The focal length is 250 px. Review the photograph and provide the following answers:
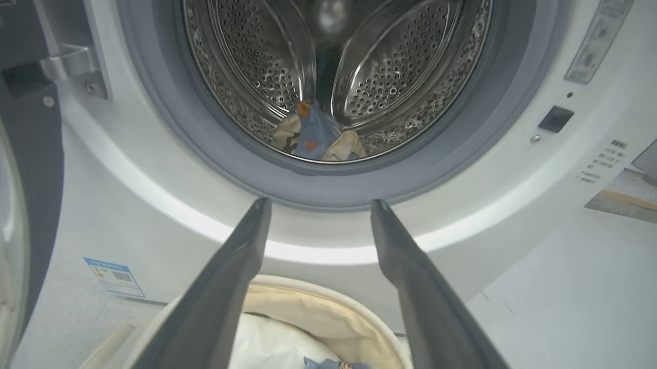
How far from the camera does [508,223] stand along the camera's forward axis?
0.281 meters

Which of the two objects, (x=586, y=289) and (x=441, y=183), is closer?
(x=441, y=183)

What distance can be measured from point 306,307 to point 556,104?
0.369m

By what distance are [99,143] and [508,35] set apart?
0.386m

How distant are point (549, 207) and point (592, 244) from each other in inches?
41.39

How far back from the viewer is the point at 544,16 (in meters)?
0.167

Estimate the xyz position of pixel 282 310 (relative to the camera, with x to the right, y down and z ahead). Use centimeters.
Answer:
(-6.5, 19.8, 37.1)

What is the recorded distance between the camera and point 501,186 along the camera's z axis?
27.1cm

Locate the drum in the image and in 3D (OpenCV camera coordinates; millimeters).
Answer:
[405,66], at (166, -233, 526)

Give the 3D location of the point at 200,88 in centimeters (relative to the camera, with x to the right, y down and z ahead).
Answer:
(-13.8, -9.7, 27.4)

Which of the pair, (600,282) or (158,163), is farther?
(600,282)

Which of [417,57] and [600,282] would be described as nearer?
[417,57]

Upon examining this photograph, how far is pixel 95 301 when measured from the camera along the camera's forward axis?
44.1cm

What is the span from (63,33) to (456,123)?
0.344 metres

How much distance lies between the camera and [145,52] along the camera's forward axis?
0.639ft

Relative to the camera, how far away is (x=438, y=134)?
0.278 m

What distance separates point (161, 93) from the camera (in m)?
0.216

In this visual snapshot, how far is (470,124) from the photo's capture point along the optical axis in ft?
0.783
